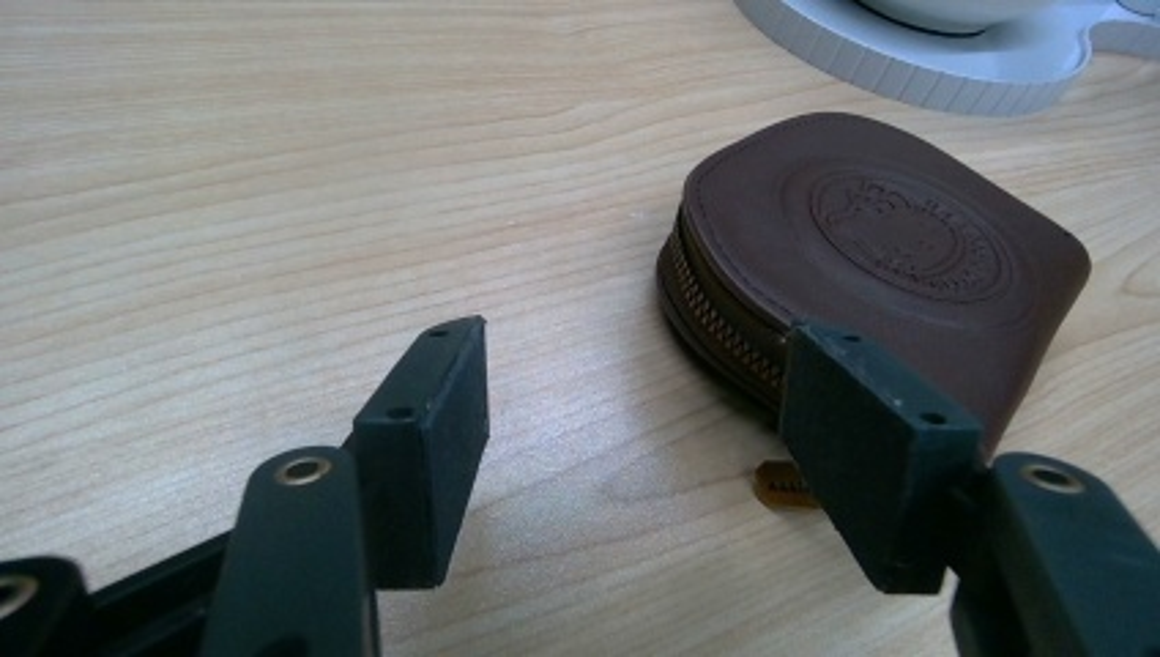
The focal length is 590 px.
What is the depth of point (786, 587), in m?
0.118
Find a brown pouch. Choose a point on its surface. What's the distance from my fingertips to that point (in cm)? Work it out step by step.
Where the fingertips would meet: at (634, 363), depth: about 11.2 cm
Brown pouch: at (844, 231), depth: about 13.8 cm
Forward = object depth - fingertip depth = 13.8 - 11.2 = 2.6 cm
Right of the fingertips: about 5.2 cm
Down from the fingertips: about -2.9 cm
Total distance = sqrt(forward^2 + right^2 + down^2) = sqrt(2.6^2 + 5.2^2 + (-2.9)^2) = 6.5 cm
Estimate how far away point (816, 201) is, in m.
0.143
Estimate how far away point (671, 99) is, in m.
0.218
